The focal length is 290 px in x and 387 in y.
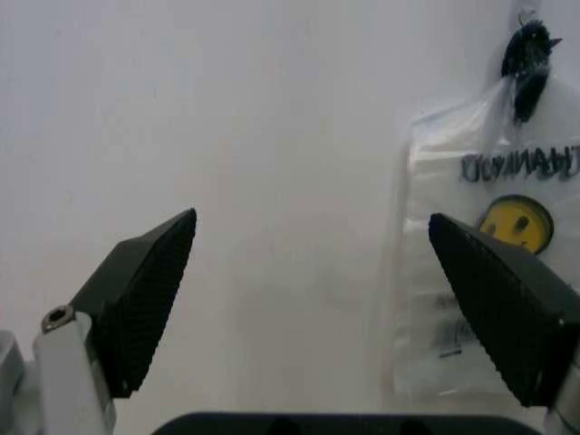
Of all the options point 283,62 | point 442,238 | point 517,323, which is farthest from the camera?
point 283,62

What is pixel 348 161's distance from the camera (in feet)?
1.36

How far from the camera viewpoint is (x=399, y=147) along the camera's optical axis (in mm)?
417

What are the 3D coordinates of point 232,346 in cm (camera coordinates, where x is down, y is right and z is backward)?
(15.0, -8.9, -47.0)

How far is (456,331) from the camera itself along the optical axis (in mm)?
469

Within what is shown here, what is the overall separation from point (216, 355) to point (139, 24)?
365 millimetres

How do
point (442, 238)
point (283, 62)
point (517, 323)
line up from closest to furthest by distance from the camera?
point (517, 323) → point (442, 238) → point (283, 62)

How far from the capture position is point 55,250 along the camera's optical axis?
0.41 m

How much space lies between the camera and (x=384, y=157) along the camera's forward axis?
41.8 centimetres

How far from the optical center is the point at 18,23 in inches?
13.46

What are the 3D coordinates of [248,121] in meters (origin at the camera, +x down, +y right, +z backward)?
(-0.098, -0.052, -0.391)

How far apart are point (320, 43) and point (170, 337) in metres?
0.39

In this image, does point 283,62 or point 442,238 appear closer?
point 442,238

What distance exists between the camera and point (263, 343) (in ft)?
1.56

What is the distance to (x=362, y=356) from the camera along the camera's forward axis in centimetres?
50.0

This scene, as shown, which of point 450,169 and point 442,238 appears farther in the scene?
point 450,169

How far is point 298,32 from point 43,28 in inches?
11.96

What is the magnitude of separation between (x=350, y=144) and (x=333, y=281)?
0.16 m

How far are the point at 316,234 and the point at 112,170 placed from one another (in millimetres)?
287

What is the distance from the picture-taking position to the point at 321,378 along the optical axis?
0.51 meters

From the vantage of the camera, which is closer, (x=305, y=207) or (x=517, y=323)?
(x=517, y=323)

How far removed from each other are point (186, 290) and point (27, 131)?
0.25 metres

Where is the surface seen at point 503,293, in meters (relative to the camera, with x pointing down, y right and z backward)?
(0.016, 0.066, -0.089)
